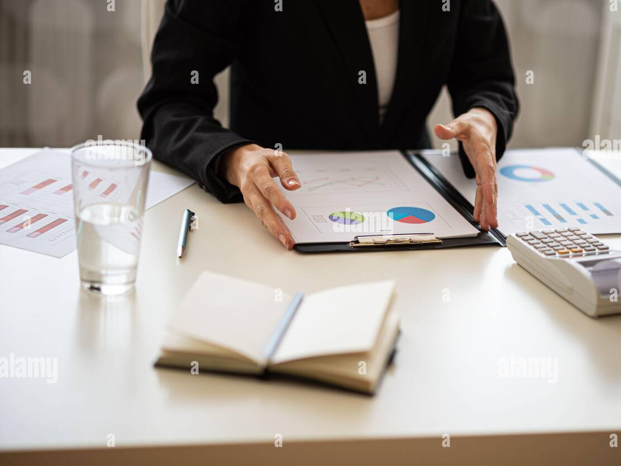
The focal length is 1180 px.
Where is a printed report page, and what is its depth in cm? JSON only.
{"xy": [366, 199], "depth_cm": 140.0}
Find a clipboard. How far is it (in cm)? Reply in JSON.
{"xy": [416, 238], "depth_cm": 130.1}
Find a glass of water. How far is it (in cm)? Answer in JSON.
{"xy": [109, 211], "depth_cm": 114.5}
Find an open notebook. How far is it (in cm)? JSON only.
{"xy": [283, 332], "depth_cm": 108.3}
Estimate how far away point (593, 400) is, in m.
1.050
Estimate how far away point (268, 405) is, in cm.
102.7
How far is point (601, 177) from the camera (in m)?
1.526
